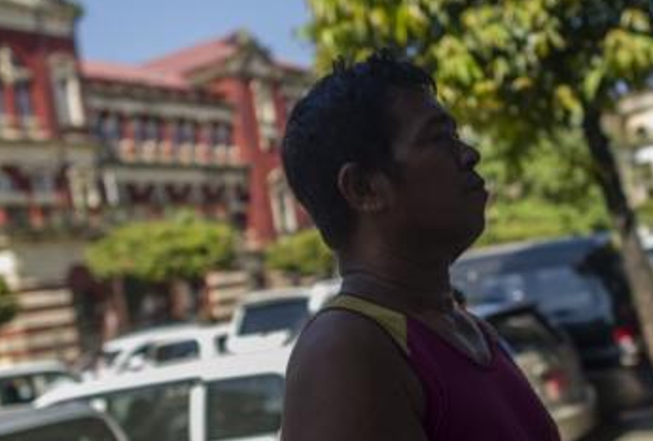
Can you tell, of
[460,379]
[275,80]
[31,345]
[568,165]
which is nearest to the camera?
[460,379]

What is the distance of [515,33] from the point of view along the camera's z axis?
320 inches

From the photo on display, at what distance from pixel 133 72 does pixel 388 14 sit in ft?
128

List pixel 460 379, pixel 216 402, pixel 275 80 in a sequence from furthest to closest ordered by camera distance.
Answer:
pixel 275 80 > pixel 216 402 > pixel 460 379

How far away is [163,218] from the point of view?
43834mm

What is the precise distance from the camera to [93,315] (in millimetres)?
38186

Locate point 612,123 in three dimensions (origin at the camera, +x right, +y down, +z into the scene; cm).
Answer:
(1313, -448, 4983)

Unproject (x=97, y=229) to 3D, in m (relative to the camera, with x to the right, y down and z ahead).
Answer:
(-7.47, 0.34, 37.74)

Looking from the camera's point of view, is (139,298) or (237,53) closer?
(139,298)

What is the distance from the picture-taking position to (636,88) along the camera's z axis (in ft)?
28.3

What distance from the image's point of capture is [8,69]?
128ft

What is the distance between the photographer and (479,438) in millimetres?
1619

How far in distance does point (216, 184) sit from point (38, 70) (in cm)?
971

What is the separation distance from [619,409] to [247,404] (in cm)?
479

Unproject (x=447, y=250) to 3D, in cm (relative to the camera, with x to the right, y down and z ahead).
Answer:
(20, 5, 182)

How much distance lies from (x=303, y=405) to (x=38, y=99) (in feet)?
131

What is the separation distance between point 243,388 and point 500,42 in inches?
124

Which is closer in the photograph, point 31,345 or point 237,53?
point 31,345

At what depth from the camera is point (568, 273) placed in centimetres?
1113

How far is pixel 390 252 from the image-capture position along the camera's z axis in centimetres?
180

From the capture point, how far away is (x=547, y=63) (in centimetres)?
854

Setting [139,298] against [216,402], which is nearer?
[216,402]

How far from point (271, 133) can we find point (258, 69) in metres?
2.94
